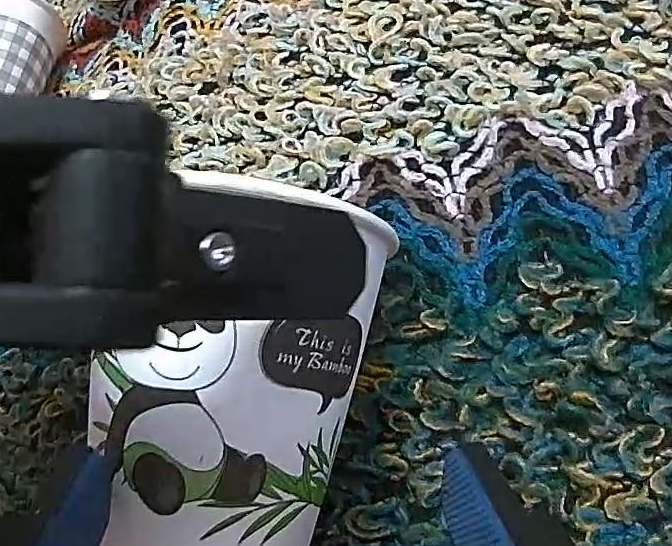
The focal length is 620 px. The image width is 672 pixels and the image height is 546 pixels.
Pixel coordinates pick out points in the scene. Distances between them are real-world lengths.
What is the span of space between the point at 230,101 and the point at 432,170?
3.44 inches

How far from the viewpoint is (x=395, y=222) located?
0.572 ft

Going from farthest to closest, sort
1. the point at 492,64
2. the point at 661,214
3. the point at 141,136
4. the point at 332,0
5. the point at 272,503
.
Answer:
the point at 332,0 → the point at 492,64 → the point at 661,214 → the point at 272,503 → the point at 141,136

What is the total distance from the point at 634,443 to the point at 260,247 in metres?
0.098

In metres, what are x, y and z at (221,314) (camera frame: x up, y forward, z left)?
(-0.006, 0.085, 0.016)

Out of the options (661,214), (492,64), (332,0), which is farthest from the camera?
(332,0)

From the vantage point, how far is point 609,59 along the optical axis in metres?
0.158

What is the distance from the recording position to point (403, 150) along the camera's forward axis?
0.181 metres

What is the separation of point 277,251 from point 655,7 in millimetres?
151

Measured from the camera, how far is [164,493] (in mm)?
112

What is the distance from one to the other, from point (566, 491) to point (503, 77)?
0.116 m

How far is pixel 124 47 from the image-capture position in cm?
26.9

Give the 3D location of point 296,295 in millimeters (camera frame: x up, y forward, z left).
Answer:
(-3, 93, 6)

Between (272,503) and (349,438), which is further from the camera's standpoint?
(349,438)

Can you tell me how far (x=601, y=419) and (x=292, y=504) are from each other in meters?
0.072

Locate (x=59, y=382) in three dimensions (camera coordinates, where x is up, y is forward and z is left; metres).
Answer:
(-0.040, 0.210, 0.102)

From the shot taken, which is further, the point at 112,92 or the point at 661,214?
the point at 112,92

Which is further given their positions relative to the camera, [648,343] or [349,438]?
[349,438]

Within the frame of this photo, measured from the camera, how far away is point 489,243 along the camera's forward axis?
0.524ft

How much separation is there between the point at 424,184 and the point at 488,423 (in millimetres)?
70

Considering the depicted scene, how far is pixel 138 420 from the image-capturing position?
113mm

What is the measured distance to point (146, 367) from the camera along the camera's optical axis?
0.113m

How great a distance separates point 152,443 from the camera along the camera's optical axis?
0.368 feet
